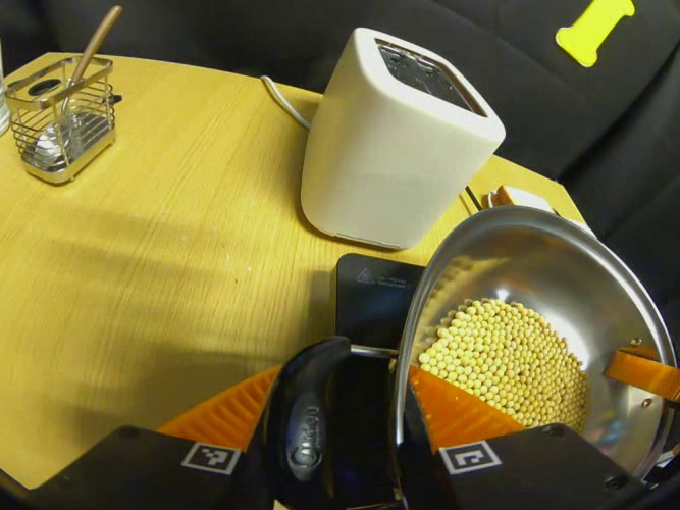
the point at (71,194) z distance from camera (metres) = 0.222
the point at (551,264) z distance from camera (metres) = 0.217
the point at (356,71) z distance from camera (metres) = 0.198
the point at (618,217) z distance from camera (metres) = 0.698
